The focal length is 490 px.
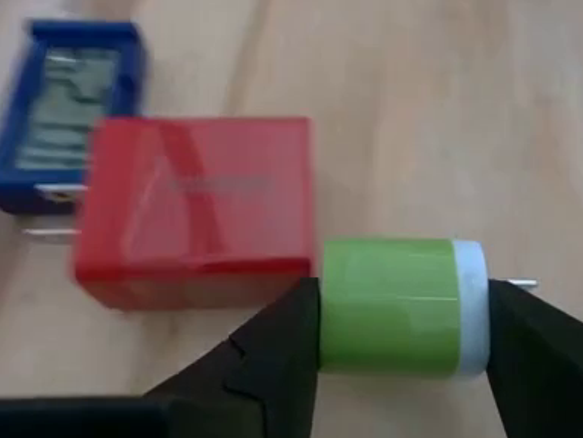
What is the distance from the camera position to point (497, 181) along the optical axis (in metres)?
0.150

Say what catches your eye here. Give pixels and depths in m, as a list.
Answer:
- red block (193, 211): 0.120 m

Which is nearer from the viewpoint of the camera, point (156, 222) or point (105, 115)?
point (156, 222)

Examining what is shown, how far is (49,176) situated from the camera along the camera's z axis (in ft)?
0.459

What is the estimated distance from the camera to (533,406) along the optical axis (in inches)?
2.90

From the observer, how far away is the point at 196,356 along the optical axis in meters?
0.130

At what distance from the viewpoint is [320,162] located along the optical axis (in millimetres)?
156

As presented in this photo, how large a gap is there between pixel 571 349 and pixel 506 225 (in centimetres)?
8.3

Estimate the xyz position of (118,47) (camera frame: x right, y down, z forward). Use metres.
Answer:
(-0.054, -0.054, 0.161)

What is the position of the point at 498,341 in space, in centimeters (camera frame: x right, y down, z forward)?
(3.8, 2.3, 8.7)

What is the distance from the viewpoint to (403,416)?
12.1cm

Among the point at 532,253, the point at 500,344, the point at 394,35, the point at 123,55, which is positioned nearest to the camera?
the point at 500,344

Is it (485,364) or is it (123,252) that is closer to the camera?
(485,364)

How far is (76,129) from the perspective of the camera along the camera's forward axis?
0.487 ft

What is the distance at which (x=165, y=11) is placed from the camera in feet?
0.618

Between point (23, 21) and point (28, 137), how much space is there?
2.54 inches

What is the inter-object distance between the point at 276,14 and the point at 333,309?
0.429ft
